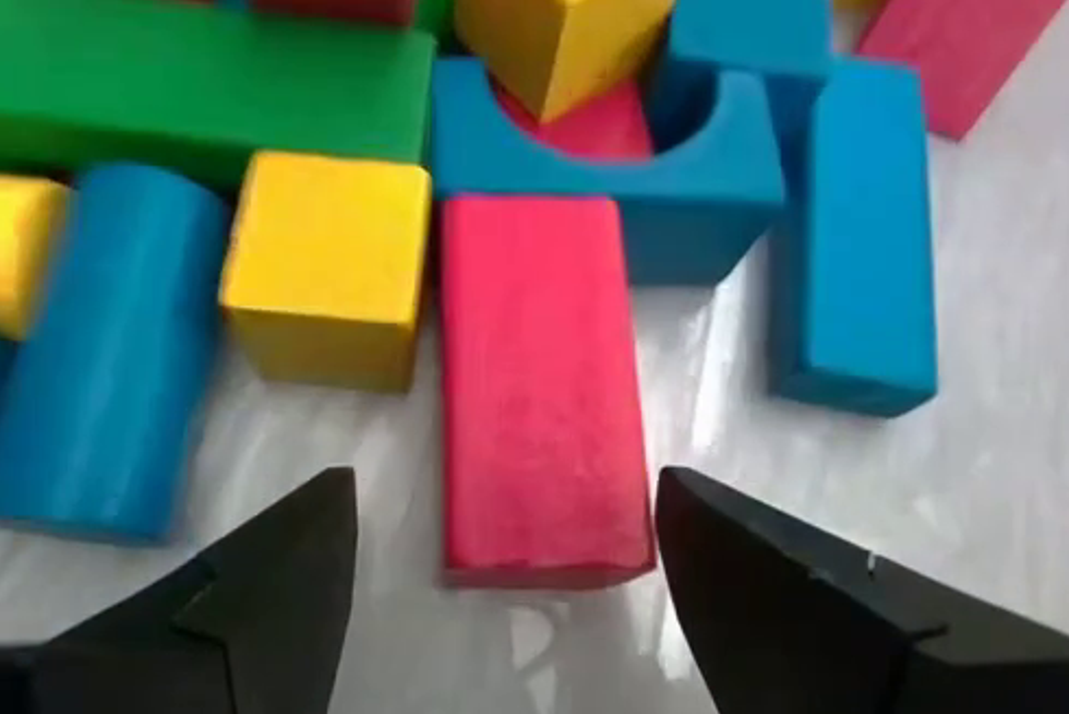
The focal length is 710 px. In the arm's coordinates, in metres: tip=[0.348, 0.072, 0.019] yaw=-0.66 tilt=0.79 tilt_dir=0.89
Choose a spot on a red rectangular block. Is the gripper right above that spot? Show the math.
Red rectangular block: pixel (542, 385)
Spot straight below the gripper: (500, 504)
Offset right in the image ≈ 0.005 m
Offset up in the image ≈ 0.014 m
Image right, in the arm's axes = (cos(yaw), sin(yaw)) = (cos(-0.66), sin(-0.66)) = (0.790, -0.613)
Image up, in the arm's axes = (-sin(yaw), cos(yaw)) = (0.613, 0.790)
Move = offset right · image right + offset up · image up = 0.005 · (0.790, -0.613) + 0.014 · (0.613, 0.790) = (0.013, 0.008) m
Target = tip + move = (0.348, 0.072) + (0.013, 0.008) = (0.361, 0.080) m
Distance to move = √(0.013² + 0.008²) = 0.015 m
Lined up (within 0.02 m)? 0.015 < 0.02, so yes
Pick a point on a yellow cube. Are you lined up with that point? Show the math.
Yellow cube: pixel (328, 267)
Spot straight below the gripper: (500, 504)
Offset right in the image ≈ -0.027 m
Offset up in the image ≈ 0.033 m
Image right, in the arm's axes = (cos(yaw), sin(yaw)) = (cos(-0.66), sin(-0.66)) = (0.790, -0.613)
Image up, in the arm's axes = (-sin(yaw), cos(yaw)) = (0.613, 0.790)
Move = offset right · image right + offset up · image up = -0.027 · (0.790, -0.613) + 0.033 · (0.613, 0.790) = (-0.001, 0.043) m
Target = tip + move = (0.348, 0.072) + (-0.001, 0.043) = (0.347, 0.115) m
Distance to move = √((-0.001)² + 0.043²) = 0.043 m
Lined up (within 0.02 m)? 0.043 ≥ 0.02, so no
